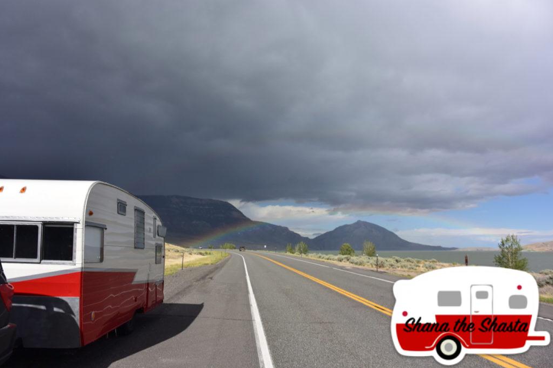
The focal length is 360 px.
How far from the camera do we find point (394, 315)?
5626mm

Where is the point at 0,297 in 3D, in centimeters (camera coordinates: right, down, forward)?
(-349, 144, 457)

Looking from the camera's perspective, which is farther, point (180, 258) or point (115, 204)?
point (180, 258)

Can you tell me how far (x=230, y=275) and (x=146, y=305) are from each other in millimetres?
14260

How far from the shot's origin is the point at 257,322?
8.97 metres

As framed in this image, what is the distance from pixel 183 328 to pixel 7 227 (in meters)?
4.29

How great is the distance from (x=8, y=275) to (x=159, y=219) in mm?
4628

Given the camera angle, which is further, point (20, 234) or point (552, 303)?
point (552, 303)

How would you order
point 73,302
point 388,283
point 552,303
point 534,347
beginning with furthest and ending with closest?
point 388,283 → point 552,303 → point 534,347 → point 73,302

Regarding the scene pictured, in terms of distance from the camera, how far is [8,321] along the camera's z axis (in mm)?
4720

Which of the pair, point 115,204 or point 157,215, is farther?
point 157,215

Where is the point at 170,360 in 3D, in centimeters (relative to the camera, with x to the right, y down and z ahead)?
(-175, 292, 596)

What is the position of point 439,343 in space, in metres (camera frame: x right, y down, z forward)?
(2.57, 2.52, 5.69)

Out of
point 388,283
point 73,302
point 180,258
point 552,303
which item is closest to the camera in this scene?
point 73,302

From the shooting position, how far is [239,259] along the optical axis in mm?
45206

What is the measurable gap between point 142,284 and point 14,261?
301cm

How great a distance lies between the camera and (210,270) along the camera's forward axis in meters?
26.4

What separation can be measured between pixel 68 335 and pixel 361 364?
4.45m

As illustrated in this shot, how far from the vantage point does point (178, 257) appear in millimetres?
56548

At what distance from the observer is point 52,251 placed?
5.51 metres

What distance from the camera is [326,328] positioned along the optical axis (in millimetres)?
8246

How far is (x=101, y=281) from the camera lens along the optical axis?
19.5 ft

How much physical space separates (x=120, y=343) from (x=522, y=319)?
276 inches
